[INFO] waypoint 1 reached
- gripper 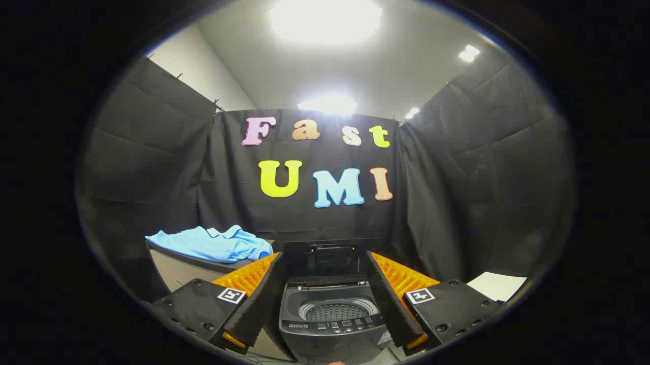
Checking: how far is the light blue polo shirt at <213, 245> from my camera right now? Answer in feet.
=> Roughly 1.2ft
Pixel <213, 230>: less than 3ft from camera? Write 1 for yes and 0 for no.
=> 1
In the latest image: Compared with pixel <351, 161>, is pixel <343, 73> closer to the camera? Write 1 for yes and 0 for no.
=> 0
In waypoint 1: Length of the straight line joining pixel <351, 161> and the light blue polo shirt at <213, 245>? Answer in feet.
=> Roughly 3.7ft
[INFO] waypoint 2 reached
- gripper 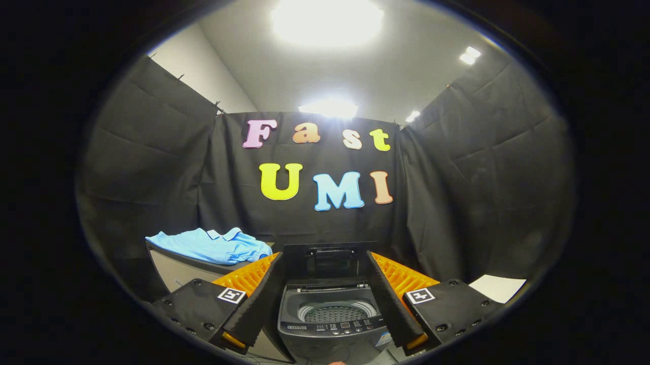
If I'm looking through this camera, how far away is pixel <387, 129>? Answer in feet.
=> Roughly 4.9ft
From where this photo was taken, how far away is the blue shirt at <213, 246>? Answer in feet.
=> Roughly 1.2ft
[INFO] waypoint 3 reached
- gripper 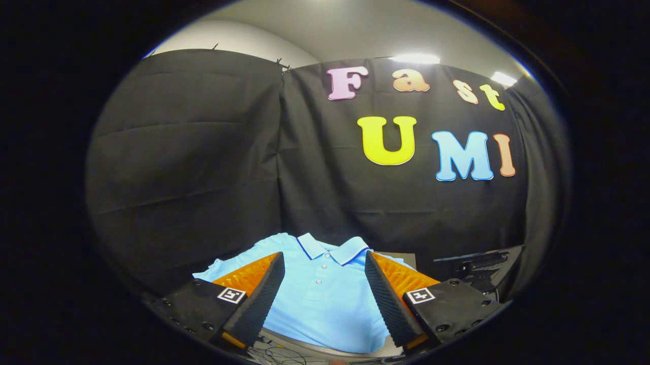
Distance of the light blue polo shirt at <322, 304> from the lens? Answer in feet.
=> Roughly 0.6ft
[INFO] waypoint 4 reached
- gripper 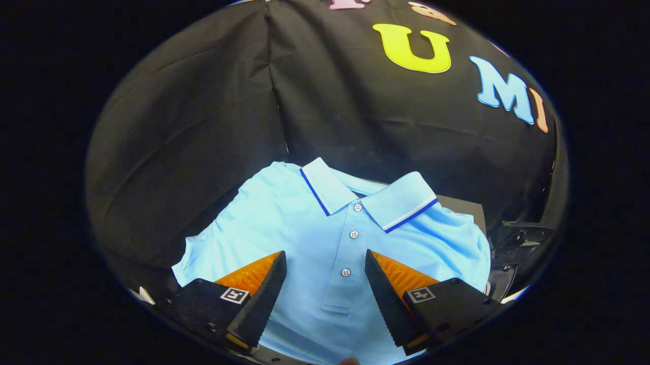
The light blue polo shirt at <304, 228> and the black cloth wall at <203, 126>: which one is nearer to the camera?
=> The light blue polo shirt
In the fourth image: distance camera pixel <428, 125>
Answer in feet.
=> Roughly 1.8ft
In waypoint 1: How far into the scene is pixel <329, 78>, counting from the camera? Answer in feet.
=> Roughly 6.9ft
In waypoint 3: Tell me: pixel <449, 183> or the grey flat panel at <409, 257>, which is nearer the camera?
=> The grey flat panel at <409, 257>
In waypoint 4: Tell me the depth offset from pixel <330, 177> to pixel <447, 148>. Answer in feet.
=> Roughly 1.1ft
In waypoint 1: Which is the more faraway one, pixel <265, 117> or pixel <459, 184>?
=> Pixel <265, 117>
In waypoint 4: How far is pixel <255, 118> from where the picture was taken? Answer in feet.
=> Roughly 1.8ft
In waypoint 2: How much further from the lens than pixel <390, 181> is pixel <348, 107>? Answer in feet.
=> Roughly 4.9ft
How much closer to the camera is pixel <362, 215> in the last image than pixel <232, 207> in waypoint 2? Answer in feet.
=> 2.7ft
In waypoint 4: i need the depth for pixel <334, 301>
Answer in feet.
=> Roughly 0.4ft
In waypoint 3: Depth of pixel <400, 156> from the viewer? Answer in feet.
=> Roughly 2.6ft
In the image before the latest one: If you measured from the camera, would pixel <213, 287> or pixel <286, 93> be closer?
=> Pixel <213, 287>
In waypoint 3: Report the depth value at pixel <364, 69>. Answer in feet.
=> Roughly 2.6ft
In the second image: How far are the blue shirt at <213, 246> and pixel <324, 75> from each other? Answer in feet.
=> Roughly 9.0ft
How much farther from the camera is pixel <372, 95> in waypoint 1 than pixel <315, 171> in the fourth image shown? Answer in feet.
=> 7.3ft
